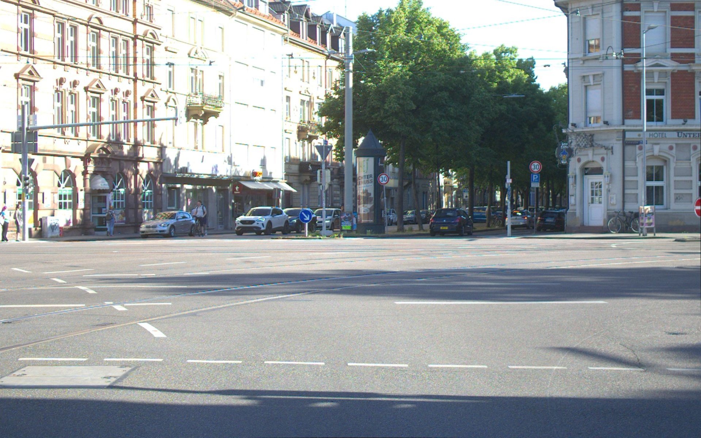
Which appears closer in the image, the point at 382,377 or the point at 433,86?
the point at 382,377

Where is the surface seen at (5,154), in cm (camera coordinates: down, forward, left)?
(-280, 5896, 1616)

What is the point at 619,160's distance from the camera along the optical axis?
57903 mm

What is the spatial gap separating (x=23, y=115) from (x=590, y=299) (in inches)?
1855

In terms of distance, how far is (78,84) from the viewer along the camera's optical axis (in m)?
65.8

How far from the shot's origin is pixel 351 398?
9161mm

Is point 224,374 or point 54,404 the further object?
point 224,374

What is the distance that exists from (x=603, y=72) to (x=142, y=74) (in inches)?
1098

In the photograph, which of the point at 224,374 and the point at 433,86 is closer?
the point at 224,374

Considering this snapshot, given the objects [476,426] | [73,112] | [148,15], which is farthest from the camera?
[148,15]

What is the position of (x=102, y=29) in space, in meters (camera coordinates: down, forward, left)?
(-10.02, 68.17, 13.38)

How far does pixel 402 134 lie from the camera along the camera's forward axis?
7081 cm

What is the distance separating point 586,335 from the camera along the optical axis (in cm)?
1348

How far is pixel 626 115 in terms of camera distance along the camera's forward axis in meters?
57.6

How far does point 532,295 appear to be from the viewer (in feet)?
60.9

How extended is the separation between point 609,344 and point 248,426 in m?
5.65

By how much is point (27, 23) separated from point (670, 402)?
55553mm

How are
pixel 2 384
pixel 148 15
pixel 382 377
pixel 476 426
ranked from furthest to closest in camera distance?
pixel 148 15 > pixel 382 377 > pixel 2 384 > pixel 476 426

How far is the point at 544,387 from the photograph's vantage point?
9.91 metres

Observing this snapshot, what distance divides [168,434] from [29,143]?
2086 inches

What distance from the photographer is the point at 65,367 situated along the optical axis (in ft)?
34.5

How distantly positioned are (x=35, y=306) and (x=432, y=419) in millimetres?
9100

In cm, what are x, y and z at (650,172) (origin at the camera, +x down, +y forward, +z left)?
(-192, 5753, -1391)
